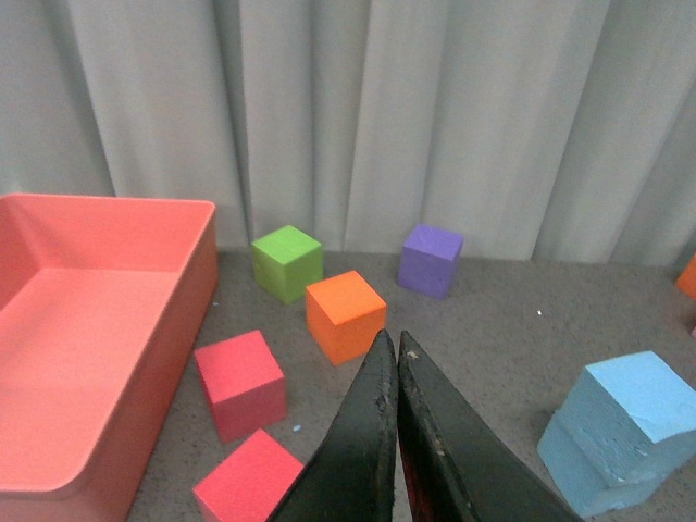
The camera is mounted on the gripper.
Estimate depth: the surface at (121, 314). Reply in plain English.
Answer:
The surface at (121, 314) lies at roughly 48.6 cm from the camera.
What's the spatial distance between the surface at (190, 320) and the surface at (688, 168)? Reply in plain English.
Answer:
The surface at (688, 168) lies at a distance from the surface at (190, 320) of about 62.8 cm.
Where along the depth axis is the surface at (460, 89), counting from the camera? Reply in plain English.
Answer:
Seen from the camera, the surface at (460, 89) lies at a depth of 49.4 cm.
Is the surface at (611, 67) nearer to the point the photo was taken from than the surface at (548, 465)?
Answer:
No.
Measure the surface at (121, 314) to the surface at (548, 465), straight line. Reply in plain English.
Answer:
A string stretched from the surface at (121, 314) to the surface at (548, 465) would measure 45.6 cm.
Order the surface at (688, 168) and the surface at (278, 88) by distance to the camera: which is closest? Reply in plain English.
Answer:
Of the surface at (688, 168) and the surface at (278, 88), the camera is closer to the surface at (278, 88).
